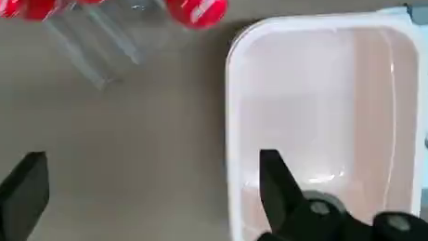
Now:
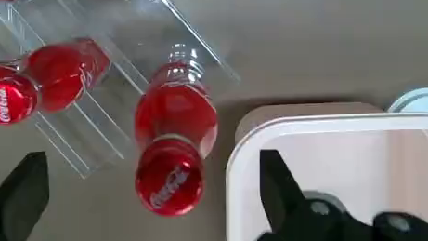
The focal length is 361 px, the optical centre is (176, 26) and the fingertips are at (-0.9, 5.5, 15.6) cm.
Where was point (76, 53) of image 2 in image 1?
out of view
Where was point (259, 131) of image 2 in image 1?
[254, 29]
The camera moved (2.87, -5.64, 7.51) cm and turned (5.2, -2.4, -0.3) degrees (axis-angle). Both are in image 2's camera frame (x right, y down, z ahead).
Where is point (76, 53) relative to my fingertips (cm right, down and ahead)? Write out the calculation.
In image 1: out of view, so can't triangulate
Depth ≈ 30.4 cm
Right of the camera = (x - centre x) * depth / focal length = (76 - 176) * 30.4 / 361 = -8.4 cm
Down from the camera = (y - centre y) * depth / focal length = (53 - 26) * 30.4 / 361 = 2.3 cm
From the fingertips = (right, down, depth) - fingertips = (-8.4, 2.3, 30.4) - (-0.9, 5.5, 15.6) = (-7.5, -3.2, 14.8) cm
Between the fingers? no
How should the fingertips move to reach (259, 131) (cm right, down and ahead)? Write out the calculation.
In image 1: (254, 29)
Lens distortion: small
Without the rotation = (254, 29) rotated by (-5.2, 2.4, 0.3) degrees = (270, 63)
Parallax in y = 63 - 131 = -68 px
Pixels from centre = 63 - 26 = 37 px
Depth = (focal length * move down - pixels from centre * move ahead) / parallax = (361 * (-5.64) - 37 * 7.51) / (-68) = (-2036.04 - 277.87) / (-68) = -2313.91 / (-68) = 34.0 cm
Right of the camera = (x - centre x) * depth / focal length = (259 - 176) * 34.0 / 361 = 7.8 cm
Down from the camera = (y - centre y) * depth / focal length = (131 - 26) * 34.0 / 361 = 9.9 cm
From the fingertips = (right, down, depth) - fingertips = (7.8, 9.9, 34.0) - (-0.9, 5.5, 15.6) = (8.7, 4.4, 18.4) cm
Between the fingers? no
